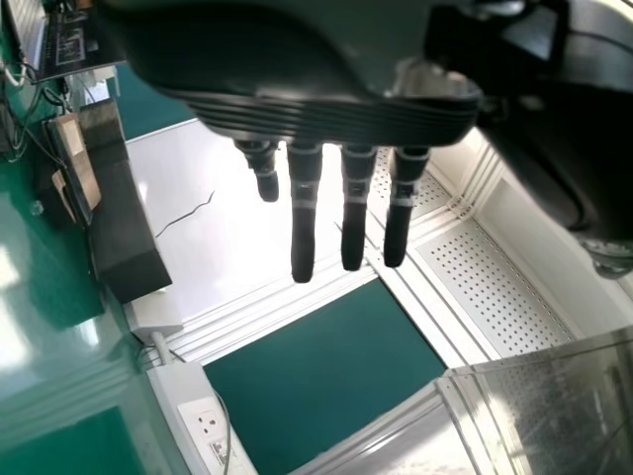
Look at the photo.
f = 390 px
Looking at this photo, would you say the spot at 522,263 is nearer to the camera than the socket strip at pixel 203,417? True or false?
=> False.
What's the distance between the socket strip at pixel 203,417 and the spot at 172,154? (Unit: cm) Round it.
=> 76 cm.
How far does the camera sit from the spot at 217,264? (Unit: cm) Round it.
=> 86 cm.
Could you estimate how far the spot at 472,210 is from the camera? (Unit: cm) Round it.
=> 105 cm.
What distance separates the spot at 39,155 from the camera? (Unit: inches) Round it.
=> 16 in.
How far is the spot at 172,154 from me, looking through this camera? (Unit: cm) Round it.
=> 107 cm.
